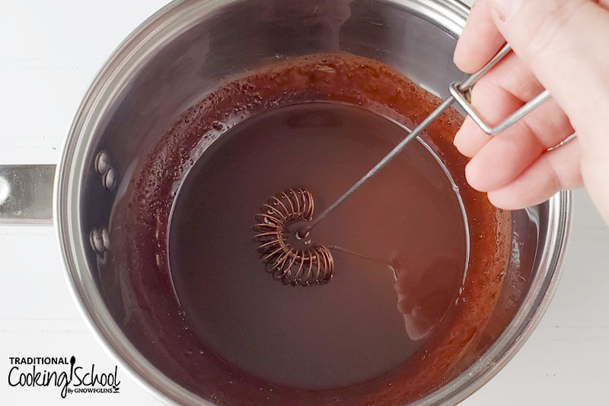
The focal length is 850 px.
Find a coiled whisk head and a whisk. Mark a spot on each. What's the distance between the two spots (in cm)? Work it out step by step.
Coiled whisk head: pixel (281, 246), depth ≈ 34.9 cm
Whisk: pixel (304, 206), depth ≈ 35.7 cm
Gap across the image ≈ 1.9 cm
Depth gap = 35.7 − 34.9 = 0.8 cm
Total distance = √(gap across the image² + depth gap²) = √(1.9² + 0.8²) = 2.1 cm
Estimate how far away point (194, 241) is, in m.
0.360
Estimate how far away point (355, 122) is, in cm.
37.7
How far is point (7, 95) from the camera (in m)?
0.366
